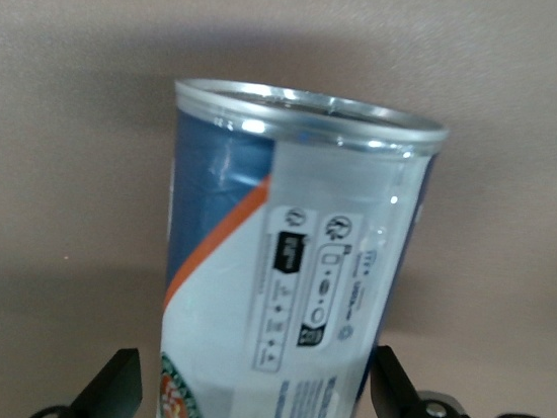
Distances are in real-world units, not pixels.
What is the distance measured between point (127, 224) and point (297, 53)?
101 millimetres

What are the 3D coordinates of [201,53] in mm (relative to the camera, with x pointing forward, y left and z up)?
(146, 29, 58)

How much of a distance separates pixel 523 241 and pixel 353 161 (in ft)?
0.385

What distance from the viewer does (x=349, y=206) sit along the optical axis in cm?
8.9

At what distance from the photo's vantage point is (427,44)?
0.458 ft

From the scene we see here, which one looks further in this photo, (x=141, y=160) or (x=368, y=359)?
(x=141, y=160)

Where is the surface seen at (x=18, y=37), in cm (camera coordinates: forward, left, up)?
(14.9, 9.9, 6.5)

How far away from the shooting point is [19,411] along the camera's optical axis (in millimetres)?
216

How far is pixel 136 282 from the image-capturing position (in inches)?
7.19

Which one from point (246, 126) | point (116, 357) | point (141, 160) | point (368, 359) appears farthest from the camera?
point (141, 160)

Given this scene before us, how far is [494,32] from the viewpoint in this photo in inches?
5.39

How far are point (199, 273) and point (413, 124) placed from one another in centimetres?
9.8

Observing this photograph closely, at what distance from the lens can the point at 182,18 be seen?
0.143 m

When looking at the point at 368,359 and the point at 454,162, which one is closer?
the point at 368,359

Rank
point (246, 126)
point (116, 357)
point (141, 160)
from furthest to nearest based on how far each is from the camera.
1. point (141, 160)
2. point (116, 357)
3. point (246, 126)

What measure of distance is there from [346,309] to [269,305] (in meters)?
0.020

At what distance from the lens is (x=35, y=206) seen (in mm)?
173

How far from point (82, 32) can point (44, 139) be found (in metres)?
0.047

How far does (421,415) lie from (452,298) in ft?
0.273

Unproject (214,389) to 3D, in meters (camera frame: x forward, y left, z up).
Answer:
(0.105, 0.017, -0.049)

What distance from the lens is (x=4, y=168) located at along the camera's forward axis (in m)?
0.168

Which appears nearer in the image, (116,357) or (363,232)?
(363,232)

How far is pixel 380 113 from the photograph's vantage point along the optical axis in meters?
0.149
